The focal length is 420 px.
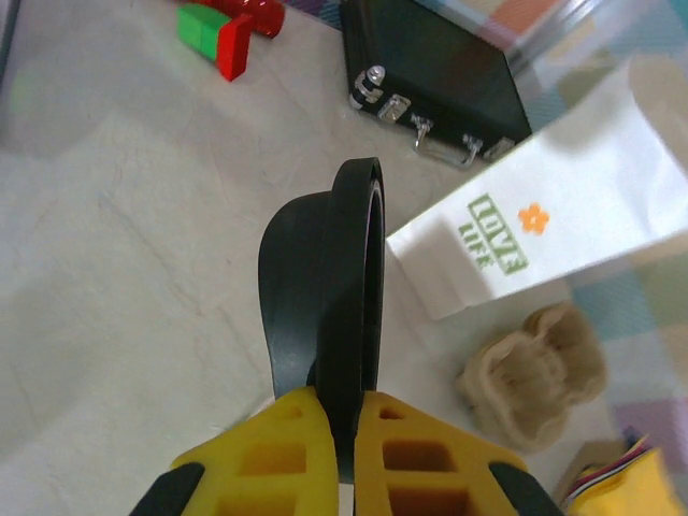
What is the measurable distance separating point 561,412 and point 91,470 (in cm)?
41.6

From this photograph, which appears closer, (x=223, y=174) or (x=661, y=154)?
(x=661, y=154)

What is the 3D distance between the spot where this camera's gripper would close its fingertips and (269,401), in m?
0.273

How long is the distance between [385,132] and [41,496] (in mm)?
500

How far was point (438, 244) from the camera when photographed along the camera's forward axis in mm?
431

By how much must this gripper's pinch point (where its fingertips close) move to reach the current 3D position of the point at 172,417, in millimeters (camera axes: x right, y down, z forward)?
(-123, 81, 214)

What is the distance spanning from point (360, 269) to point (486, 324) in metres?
0.471

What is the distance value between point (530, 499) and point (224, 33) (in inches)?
18.36

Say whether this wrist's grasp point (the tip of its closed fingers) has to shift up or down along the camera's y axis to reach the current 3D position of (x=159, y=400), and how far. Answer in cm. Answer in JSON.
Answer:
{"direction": "down", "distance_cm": 6.8}

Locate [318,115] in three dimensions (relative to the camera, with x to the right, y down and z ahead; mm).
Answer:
(-25, -174, 510)

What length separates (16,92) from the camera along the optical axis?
34.1 centimetres

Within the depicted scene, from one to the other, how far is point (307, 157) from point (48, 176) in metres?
0.247

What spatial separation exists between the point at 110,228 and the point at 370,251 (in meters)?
0.273

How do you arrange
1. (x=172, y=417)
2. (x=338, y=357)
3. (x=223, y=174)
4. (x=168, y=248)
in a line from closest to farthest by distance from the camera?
(x=338, y=357), (x=172, y=417), (x=168, y=248), (x=223, y=174)

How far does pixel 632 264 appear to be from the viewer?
1.966ft

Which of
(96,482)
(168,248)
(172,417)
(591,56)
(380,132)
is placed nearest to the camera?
(96,482)

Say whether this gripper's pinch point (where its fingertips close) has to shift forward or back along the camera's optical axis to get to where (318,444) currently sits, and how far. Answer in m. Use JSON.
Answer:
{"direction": "back", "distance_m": 0.024}

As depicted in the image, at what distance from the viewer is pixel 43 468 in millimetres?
261

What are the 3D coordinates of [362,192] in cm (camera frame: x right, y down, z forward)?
(0.5, -1.5, 9.7)

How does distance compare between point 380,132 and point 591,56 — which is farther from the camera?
point 591,56

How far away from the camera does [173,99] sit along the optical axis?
16.33 inches

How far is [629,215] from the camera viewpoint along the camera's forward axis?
29.8cm

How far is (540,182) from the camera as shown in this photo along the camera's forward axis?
339 millimetres

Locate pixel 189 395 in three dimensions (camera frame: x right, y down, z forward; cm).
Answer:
(-11.3, 10.3, 31.8)

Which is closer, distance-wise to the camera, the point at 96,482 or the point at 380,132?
the point at 96,482

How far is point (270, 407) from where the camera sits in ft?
0.270

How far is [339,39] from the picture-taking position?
0.593m
